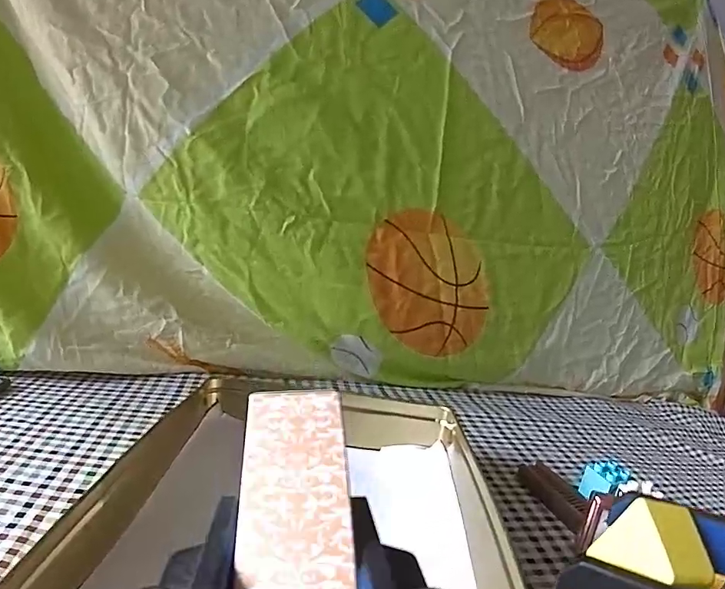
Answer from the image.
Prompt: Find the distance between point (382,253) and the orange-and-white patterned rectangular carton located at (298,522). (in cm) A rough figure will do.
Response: about 42 cm

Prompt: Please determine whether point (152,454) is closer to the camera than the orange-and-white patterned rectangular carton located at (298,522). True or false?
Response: false

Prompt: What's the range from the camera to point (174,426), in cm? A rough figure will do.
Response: about 28 cm

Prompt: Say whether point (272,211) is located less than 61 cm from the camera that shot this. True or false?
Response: true

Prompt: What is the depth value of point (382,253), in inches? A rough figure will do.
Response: about 19 in

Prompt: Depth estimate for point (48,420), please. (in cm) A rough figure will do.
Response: about 33 cm

